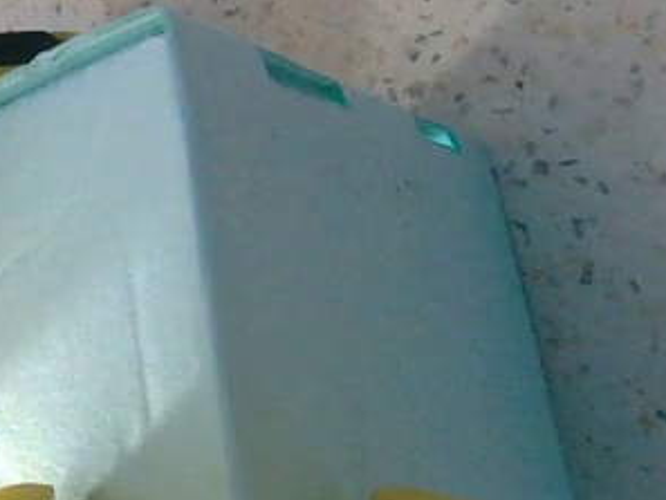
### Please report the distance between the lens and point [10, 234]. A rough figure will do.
95 mm, roughly.

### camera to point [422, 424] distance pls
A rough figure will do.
That's 119 mm.

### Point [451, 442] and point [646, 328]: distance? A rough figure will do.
Around 56 mm, point to point.

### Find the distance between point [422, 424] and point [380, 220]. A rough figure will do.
It comes to 27 mm.

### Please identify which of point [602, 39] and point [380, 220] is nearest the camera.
It's point [380, 220].

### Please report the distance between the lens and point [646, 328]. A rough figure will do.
Its depth is about 165 mm.

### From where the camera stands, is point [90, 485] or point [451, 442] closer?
I'd say point [90, 485].

